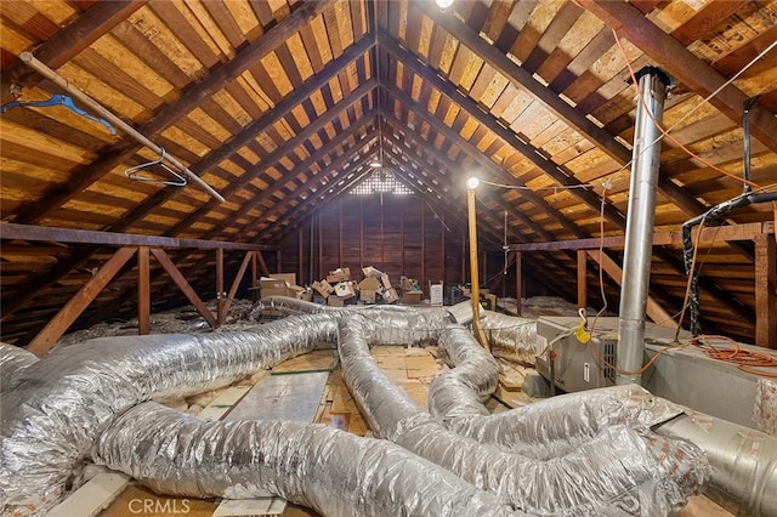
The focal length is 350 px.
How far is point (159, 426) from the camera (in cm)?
158.1
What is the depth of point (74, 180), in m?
2.272
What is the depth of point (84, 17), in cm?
153.6
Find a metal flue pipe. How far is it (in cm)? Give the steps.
Position in the image: (641, 225)
Opposite edges: (627, 382), (651, 67)
Span in the image = sqrt((651 - 627)**2 + (382 - 67)**2) = 316 px
Physical span ~ 165.9 cm
Depth = focal length * physical span / span in the image = 350 * 165.9 / 316 = 183.8 cm
